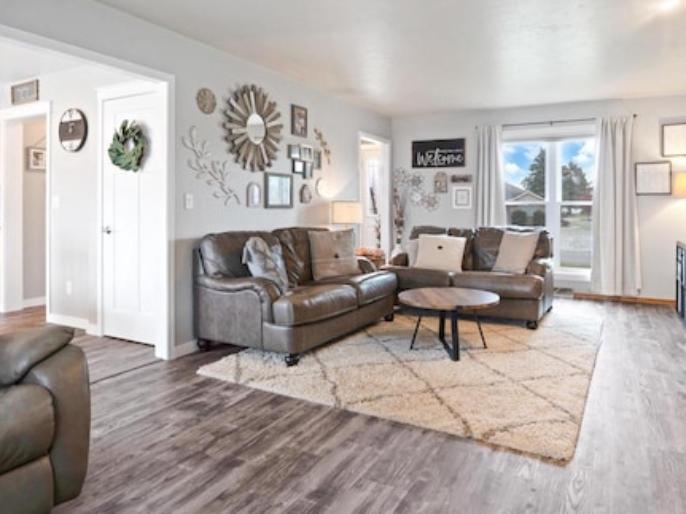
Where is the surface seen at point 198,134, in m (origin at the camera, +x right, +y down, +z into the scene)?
(-1.17, -1.03, 4.12)

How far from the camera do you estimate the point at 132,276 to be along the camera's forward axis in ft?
14.4

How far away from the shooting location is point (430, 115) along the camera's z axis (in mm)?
6905

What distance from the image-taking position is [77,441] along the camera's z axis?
190cm

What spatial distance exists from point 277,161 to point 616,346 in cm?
365

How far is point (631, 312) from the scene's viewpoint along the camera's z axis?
503cm

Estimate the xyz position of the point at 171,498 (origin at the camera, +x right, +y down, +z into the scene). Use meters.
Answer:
(-0.66, 0.95, 2.03)

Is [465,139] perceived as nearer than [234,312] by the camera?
No

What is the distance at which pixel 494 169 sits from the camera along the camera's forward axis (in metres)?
6.35

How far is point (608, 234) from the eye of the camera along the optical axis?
5.65 metres

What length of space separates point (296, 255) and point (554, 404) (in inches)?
109

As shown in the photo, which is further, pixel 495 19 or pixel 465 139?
pixel 465 139

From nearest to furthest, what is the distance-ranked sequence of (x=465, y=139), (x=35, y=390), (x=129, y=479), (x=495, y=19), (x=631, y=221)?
(x=35, y=390), (x=129, y=479), (x=495, y=19), (x=631, y=221), (x=465, y=139)

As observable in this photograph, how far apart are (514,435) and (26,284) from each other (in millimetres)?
6026

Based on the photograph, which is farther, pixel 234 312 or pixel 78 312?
pixel 78 312

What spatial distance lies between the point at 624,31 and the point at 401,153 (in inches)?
158

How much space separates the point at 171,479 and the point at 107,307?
2836mm

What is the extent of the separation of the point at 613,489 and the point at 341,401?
1.52m

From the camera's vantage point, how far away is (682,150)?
17.0 ft

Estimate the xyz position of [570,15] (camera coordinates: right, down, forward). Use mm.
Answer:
(1613, -1716, 3133)

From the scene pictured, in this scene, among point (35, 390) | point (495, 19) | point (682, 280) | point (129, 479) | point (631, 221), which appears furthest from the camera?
point (631, 221)

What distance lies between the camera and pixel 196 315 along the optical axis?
13.6ft

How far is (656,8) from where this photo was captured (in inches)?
116
